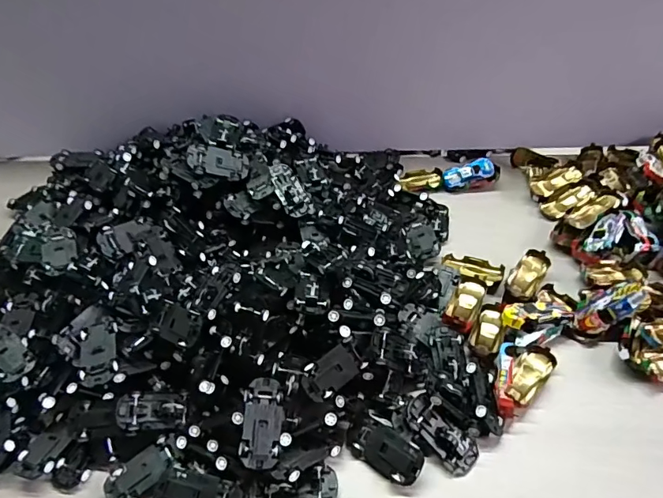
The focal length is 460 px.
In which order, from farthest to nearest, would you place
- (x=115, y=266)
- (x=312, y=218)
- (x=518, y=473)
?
(x=312, y=218) → (x=115, y=266) → (x=518, y=473)

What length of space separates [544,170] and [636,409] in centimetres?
30.1

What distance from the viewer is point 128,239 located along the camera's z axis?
1.538 ft

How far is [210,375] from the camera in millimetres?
378

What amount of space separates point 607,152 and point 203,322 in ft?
1.73

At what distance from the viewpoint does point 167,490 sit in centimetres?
35.0

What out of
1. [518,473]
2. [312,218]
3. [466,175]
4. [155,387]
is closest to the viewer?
[518,473]

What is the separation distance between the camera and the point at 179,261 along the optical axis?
48.1cm

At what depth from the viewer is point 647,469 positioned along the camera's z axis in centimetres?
36.0

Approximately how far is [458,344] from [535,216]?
0.21 m

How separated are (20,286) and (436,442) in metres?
0.42

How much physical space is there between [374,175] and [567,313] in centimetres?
28.3

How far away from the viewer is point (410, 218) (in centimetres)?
53.9

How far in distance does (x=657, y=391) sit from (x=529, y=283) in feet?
0.45

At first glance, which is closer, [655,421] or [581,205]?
[655,421]

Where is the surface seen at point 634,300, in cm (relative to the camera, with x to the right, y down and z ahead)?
(26.9, 4.6, 41.2)

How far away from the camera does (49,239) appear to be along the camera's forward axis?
0.46 metres

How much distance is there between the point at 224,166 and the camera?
1.617ft

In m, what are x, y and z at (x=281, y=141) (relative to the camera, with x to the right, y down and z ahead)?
(-0.058, -0.125, 0.539)

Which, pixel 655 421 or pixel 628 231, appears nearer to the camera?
pixel 655 421

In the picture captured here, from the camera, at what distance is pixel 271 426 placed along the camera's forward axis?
36.1cm

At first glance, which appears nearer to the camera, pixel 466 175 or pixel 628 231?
pixel 628 231

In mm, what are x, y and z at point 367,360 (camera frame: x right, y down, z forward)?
(30, 94, 390)
